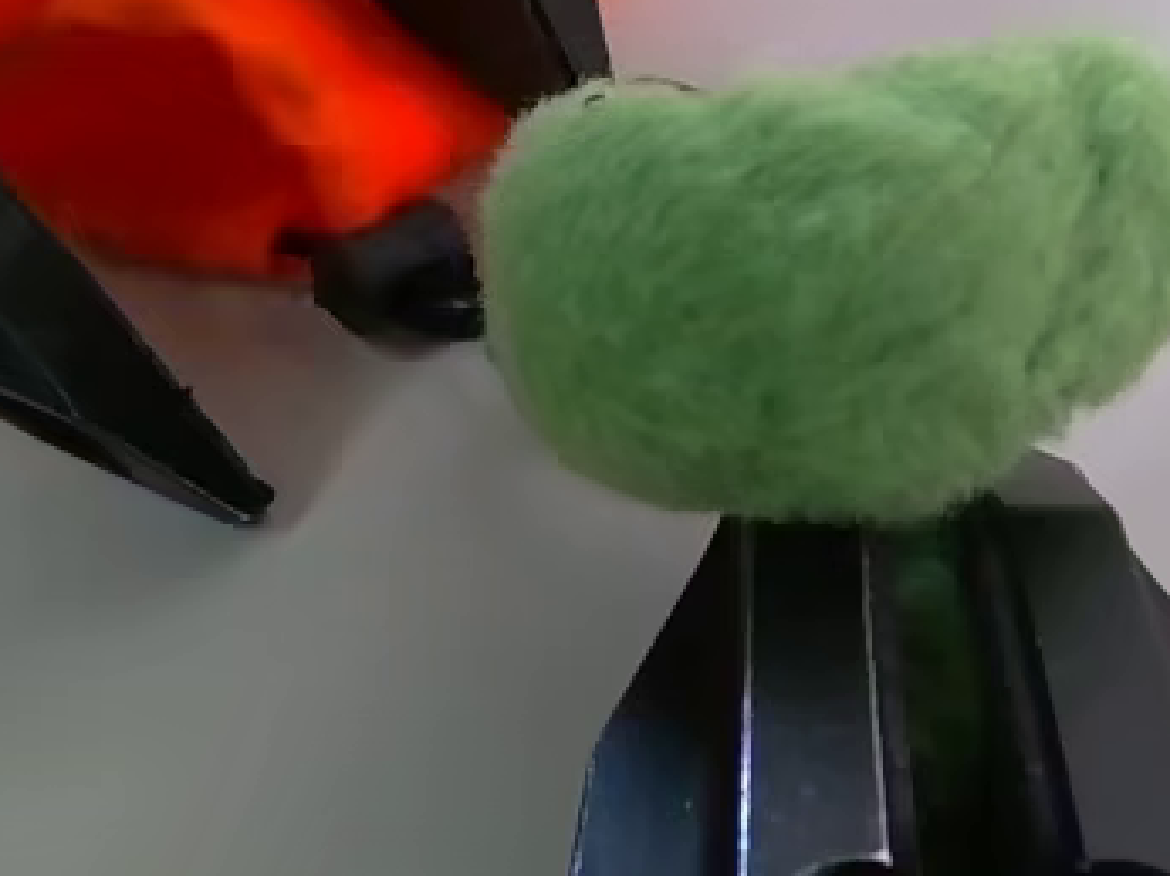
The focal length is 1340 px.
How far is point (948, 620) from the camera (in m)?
0.07
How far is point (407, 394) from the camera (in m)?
0.13
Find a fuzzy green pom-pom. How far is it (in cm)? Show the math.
Location: (816, 299)
Endpoints: (850, 73), (895, 517)
Size in the image = √((895 − 850)² + (517 − 73)²) = 446 px
Actual size ≈ 2.4 cm
Distance = focal length × actual size / size in the image = 1340 × 2.4 / 446 = 7.2 cm
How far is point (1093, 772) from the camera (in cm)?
6.1
